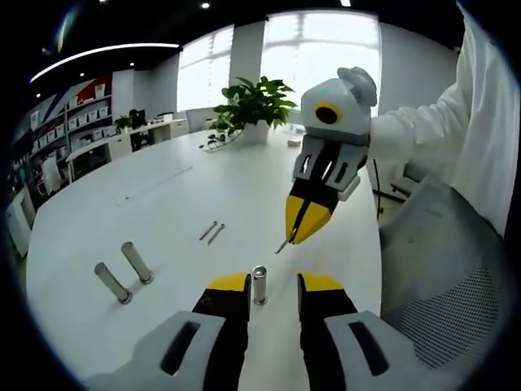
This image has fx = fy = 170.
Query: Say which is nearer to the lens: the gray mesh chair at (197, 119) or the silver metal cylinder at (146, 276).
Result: The silver metal cylinder sits closer.
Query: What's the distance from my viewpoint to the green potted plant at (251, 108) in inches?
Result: Estimated at 29.8 in.
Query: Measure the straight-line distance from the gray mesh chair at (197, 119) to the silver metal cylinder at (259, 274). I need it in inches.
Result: Roughly 68.8 in in a straight line.
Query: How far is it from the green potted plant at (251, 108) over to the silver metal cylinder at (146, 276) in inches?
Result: It's about 31.6 in.
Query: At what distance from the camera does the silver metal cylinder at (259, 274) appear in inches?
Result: About 6.0 in.
